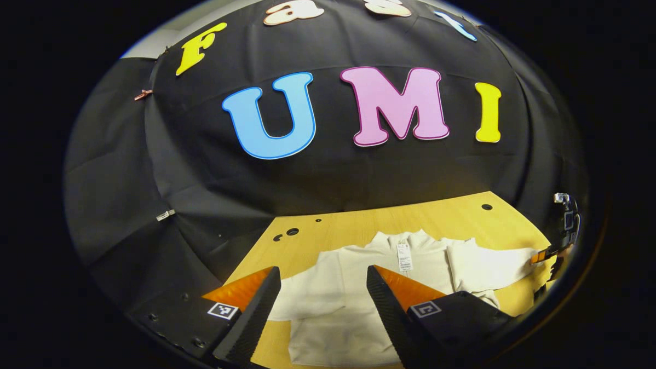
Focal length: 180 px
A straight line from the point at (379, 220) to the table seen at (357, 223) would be 9.3 centimeters long.
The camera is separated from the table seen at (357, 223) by 69.3 centimeters.
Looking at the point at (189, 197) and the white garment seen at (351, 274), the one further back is the point at (189, 197).
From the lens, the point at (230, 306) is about 6.4 centimeters away.
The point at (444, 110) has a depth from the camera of 47.5 centimeters.
